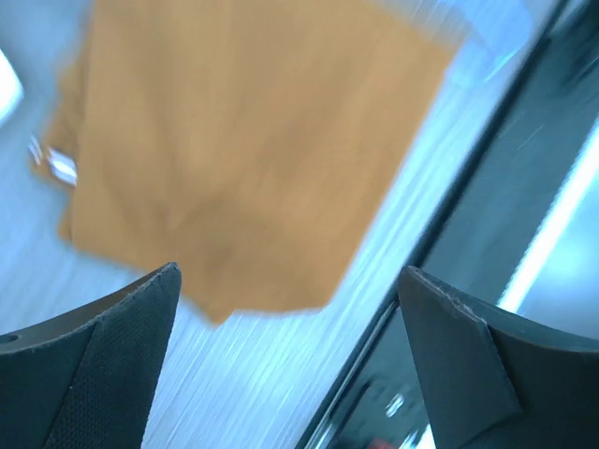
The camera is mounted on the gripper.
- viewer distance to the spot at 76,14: 32.6cm
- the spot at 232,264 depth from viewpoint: 33.2cm
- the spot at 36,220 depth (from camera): 32.6cm
